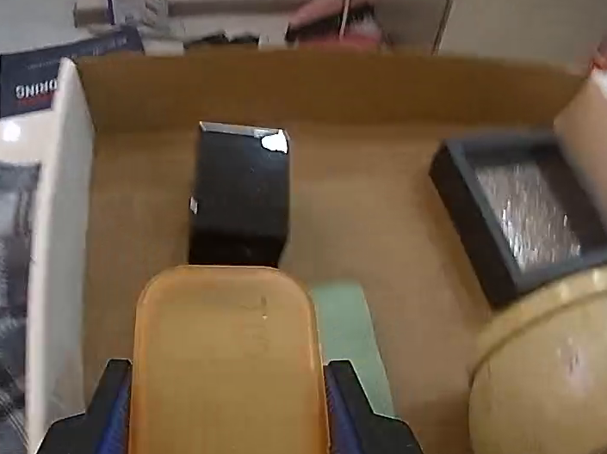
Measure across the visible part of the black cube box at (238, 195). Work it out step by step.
Real size ≈ 3.0 cm
Edge pixels: (192, 193), (289, 198)
Size in the image = √((289 − 192)² + (198 − 193)²) = 97 px
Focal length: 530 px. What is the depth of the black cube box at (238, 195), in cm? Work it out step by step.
Distance from the camera = focal length × real size ÷ size in the image = 530 × 3.0 ÷ 97 = 16.4 cm
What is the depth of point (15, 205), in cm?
19.4
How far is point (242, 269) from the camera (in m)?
0.12
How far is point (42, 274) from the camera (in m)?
0.13
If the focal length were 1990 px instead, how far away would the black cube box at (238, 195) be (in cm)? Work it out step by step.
Distance from the camera = focal length × real size ÷ size in the image = 1990 × 3.0 ÷ 97 = 61.5 cm
